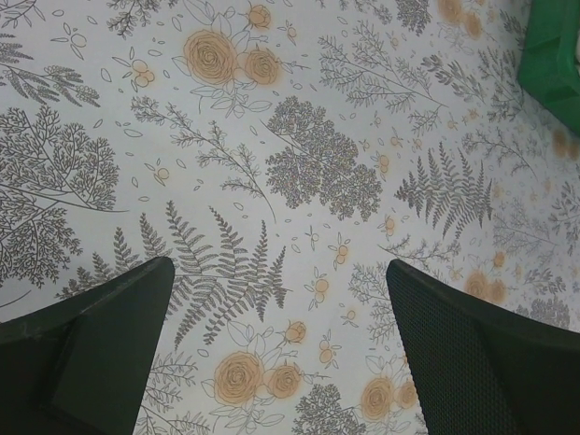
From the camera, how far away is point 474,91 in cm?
41.9

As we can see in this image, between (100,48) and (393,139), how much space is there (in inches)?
10.04

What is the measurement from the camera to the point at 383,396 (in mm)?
343

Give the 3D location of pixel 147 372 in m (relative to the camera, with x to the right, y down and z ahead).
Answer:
(-0.049, 0.054, 0.124)

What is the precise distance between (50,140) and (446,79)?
14.69 inches

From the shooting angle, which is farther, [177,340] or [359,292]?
[359,292]

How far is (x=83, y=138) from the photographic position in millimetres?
223

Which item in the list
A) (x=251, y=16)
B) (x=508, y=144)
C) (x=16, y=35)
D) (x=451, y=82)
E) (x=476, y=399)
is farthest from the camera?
(x=508, y=144)

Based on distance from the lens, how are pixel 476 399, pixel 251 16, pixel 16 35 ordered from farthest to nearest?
pixel 251 16 → pixel 16 35 → pixel 476 399

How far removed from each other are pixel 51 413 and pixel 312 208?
248mm

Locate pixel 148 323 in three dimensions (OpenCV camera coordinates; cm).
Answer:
(-4.9, 3.6, 12.3)

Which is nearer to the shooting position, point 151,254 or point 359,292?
point 151,254

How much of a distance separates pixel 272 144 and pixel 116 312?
209mm

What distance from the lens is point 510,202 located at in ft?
1.484

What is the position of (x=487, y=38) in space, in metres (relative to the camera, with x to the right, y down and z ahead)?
(0.230, -0.209, 0.432)

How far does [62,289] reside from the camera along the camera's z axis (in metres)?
0.215

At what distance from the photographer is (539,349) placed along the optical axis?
64mm

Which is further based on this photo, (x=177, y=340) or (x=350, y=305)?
(x=350, y=305)

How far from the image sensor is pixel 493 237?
0.434m

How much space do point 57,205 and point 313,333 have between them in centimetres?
21.0

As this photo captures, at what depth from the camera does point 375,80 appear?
13.54 inches

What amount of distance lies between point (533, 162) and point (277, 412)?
1.444ft

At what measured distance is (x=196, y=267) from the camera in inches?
10.11
